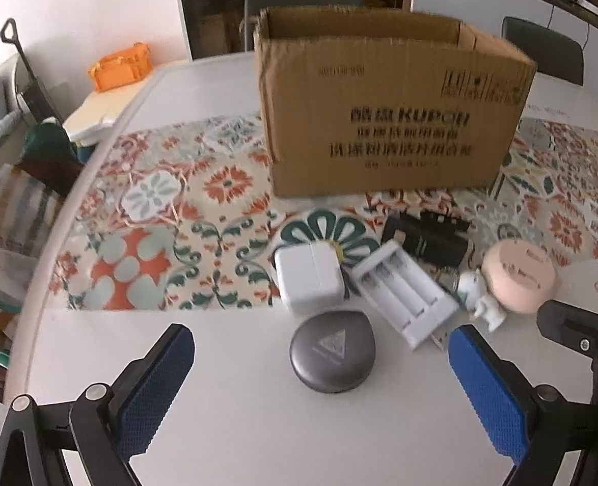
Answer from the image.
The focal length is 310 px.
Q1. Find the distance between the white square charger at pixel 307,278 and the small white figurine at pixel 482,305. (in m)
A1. 0.131 m

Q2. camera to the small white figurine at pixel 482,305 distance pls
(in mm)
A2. 198 mm

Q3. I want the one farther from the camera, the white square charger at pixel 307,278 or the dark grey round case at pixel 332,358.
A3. the white square charger

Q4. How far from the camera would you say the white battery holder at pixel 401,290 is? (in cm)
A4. 22.4 cm

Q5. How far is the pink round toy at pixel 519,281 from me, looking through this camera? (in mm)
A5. 189 mm

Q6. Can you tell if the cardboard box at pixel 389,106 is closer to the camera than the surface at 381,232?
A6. yep

